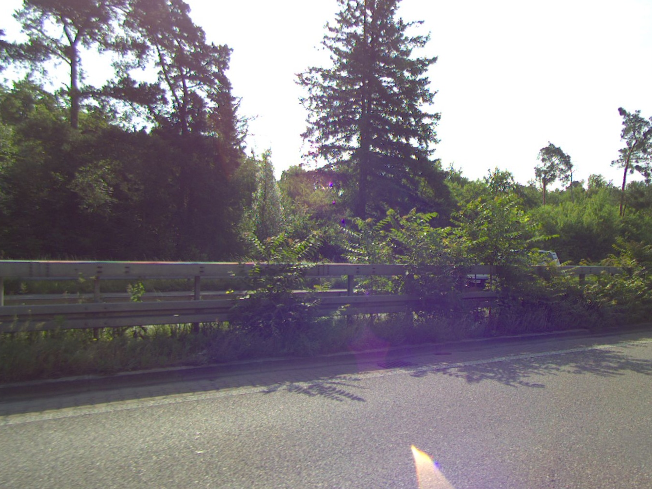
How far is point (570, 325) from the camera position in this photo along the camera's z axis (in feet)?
31.4

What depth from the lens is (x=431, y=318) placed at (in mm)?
8125

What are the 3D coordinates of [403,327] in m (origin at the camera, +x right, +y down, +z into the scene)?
(1.29, 1.31, 7.81)

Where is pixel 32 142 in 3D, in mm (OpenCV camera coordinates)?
(-15782, -5239, 26941)

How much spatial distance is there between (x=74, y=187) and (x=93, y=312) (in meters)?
26.3

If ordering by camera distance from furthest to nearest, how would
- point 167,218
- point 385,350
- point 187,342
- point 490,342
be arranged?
point 167,218 → point 490,342 → point 385,350 → point 187,342

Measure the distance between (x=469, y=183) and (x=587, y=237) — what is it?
14.2 metres

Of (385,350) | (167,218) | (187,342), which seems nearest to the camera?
(187,342)

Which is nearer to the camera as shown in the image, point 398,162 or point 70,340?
point 70,340

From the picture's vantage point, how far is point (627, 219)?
57.8m

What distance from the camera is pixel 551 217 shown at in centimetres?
4932

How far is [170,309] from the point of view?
6823mm

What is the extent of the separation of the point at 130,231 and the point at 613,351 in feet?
91.8

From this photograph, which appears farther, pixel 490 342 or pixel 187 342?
pixel 490 342

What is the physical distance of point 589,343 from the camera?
322 inches

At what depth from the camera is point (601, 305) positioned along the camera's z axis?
394 inches

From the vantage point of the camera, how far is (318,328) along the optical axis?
284 inches

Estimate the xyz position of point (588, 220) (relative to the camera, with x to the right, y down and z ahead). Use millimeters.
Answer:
(28877, -2487, 50945)

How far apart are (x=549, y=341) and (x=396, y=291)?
2930mm

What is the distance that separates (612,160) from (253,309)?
216 feet

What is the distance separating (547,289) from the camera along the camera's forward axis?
9.96 meters

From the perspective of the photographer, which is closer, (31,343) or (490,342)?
(31,343)

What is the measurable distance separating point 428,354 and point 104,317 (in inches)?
181
